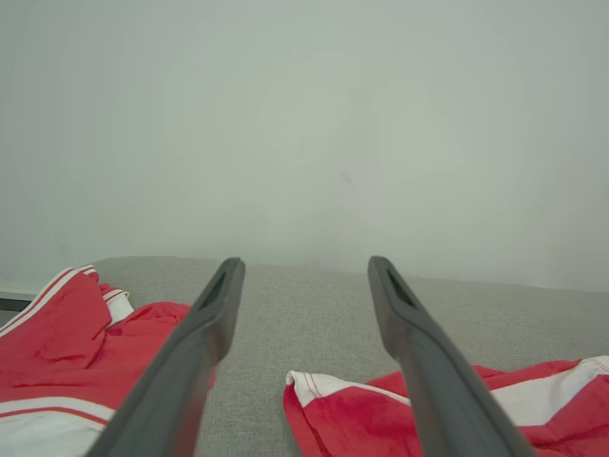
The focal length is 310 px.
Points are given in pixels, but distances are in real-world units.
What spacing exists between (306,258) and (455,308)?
1.199ft

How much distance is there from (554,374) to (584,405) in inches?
1.35

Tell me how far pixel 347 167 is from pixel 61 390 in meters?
0.551

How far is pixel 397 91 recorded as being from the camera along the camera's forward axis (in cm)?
58.4

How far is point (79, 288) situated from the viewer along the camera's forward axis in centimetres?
30.2

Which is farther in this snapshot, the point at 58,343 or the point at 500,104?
the point at 500,104

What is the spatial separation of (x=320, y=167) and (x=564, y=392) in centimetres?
49.2

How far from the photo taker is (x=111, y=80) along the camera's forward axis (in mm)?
525

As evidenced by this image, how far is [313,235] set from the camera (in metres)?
0.697

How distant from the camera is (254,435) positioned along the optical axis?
224 mm

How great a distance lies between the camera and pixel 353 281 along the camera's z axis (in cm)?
44.7

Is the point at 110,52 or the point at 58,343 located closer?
the point at 58,343

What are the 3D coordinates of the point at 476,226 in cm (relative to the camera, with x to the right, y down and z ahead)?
(39.6, -0.3, 72.8)

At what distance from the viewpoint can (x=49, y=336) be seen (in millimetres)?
256

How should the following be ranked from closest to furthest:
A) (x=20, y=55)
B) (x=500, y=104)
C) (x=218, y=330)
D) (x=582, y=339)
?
1. (x=218, y=330)
2. (x=582, y=339)
3. (x=20, y=55)
4. (x=500, y=104)

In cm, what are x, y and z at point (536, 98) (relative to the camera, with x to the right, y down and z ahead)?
(46.2, -25.9, 61.2)

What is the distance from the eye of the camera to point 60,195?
60.4 centimetres
